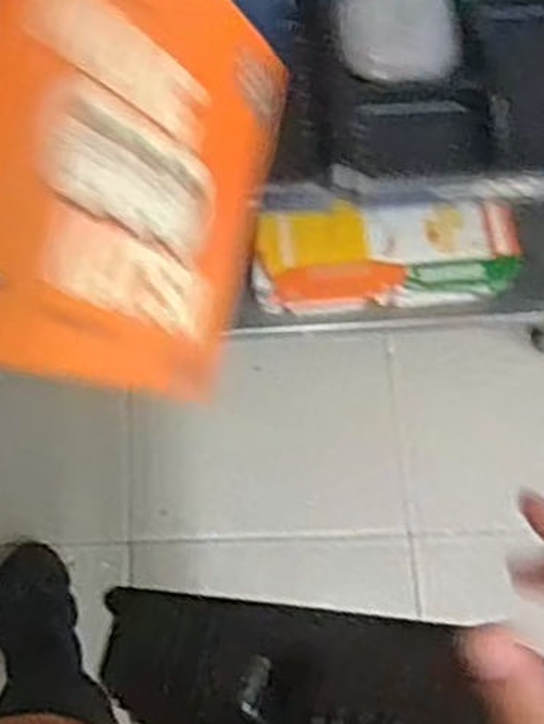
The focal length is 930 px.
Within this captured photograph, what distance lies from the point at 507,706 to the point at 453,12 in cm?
50.5

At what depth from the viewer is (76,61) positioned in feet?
0.951

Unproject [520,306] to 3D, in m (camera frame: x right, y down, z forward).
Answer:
(0.336, -0.082, 1.318)

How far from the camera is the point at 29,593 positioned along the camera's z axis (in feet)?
4.306

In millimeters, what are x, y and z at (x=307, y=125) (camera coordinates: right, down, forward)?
(26, -172, 663)

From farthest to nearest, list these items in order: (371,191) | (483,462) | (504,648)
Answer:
(483,462)
(371,191)
(504,648)

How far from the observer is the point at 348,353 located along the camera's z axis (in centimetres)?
139.2

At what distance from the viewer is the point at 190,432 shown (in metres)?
1.347

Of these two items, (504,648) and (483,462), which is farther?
(483,462)

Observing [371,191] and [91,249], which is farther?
[371,191]

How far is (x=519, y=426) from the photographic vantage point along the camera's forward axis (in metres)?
1.506

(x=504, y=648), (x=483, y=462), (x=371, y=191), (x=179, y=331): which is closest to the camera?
(x=504, y=648)

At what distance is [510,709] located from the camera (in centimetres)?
29.9

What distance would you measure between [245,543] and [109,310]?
1.064 metres

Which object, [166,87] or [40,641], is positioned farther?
[40,641]

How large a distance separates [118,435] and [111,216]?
1006mm

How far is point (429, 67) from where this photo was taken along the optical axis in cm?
66.1

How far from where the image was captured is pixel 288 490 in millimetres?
1388

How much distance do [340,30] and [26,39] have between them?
429mm

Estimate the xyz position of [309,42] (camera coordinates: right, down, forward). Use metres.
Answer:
(0.028, -0.231, 0.651)

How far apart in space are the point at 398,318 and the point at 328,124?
0.605 metres

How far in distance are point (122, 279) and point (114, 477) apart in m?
1.006

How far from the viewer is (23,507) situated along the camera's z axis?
1297 millimetres
